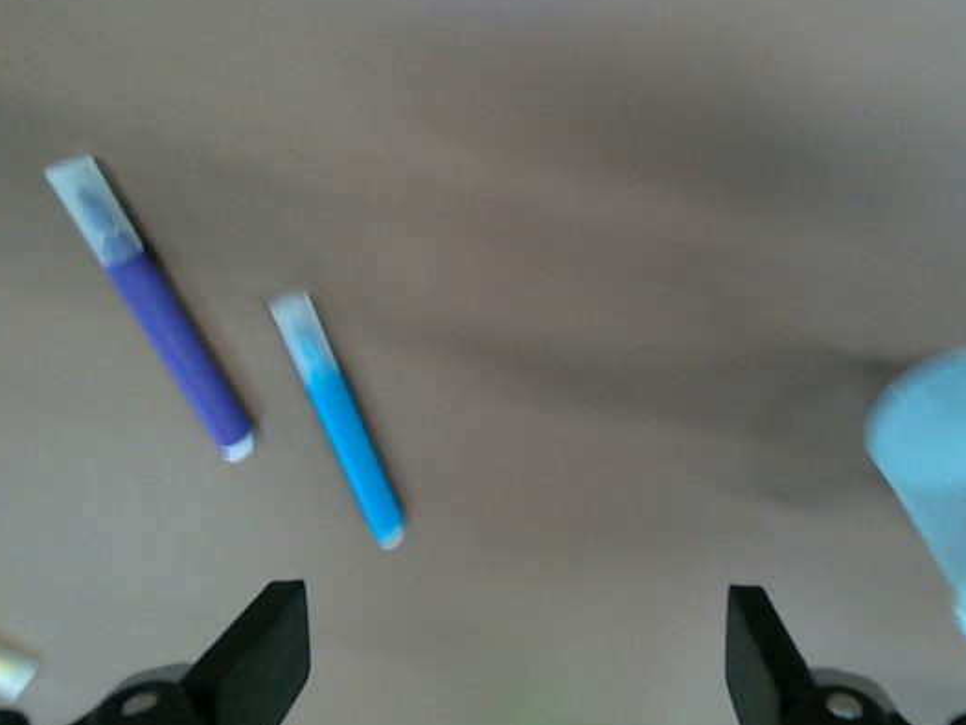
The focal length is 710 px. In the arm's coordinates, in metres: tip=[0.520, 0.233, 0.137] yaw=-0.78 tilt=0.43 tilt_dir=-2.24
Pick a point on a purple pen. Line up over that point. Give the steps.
Purple pen: pixel (87, 197)
Where the gripper would land: (523, 305)
Error right in the picture: about -0.151 m
Error up in the picture: about 0.053 m
Picture right, in the arm's axes = (cos(yaw), sin(yaw)) = (cos(-0.78), sin(-0.78)) = (0.711, -0.703)
Picture up, in the arm's axes = (-sin(yaw), cos(yaw)) = (0.703, 0.711)
Move = error right * picture right + error up * picture up = -0.151 * (0.711, -0.703) + 0.053 * (0.703, 0.711) = (-0.070, 0.144) m
New position = tip + move = (0.520, 0.233) + (-0.070, 0.144) = (0.450, 0.377) m
Length of the move = sqrt((-0.070)^2 + 0.144^2) = 0.160 m
Lined up already (within 0.02 m)? 0.160 >= 0.02, so no
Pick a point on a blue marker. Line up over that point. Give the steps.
Blue marker: pixel (293, 308)
Where the gripper would land: (523, 305)
Error right in the picture: about -0.090 m
Error up in the picture: about 0.003 m
Picture right, in the arm's axes = (cos(yaw), sin(yaw)) = (cos(-0.78), sin(-0.78)) = (0.711, -0.703)
Picture up, in the arm's axes = (-sin(yaw), cos(yaw)) = (0.703, 0.711)
Move = error right * picture right + error up * picture up = -0.090 * (0.711, -0.703) + 0.003 * (0.703, 0.711) = (-0.062, 0.065) m
New position = tip + move = (0.520, 0.233) + (-0.062, 0.065) = (0.458, 0.298) m
Length of the move = sqrt((-0.062)^2 + 0.065^2) = 0.090 m
Lined up already (within 0.02 m)? 0.090 >= 0.02, so no
